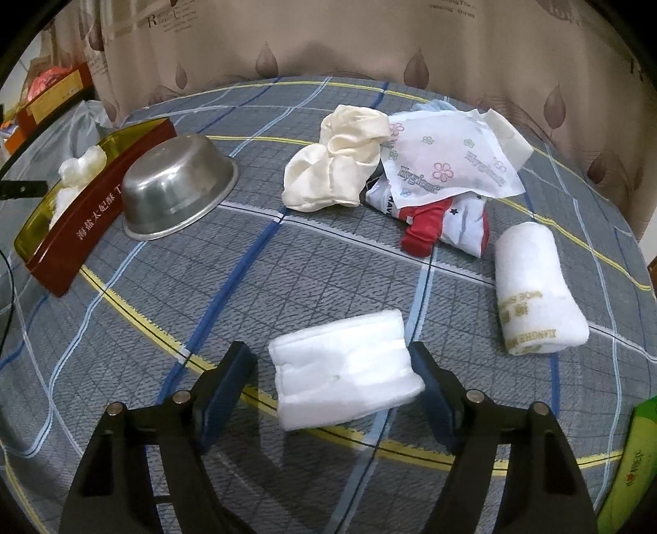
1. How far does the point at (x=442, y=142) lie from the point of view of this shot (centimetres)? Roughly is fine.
Roughly 14cm
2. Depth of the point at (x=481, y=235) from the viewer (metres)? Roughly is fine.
Roughly 0.14m
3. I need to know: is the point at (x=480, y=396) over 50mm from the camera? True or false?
True
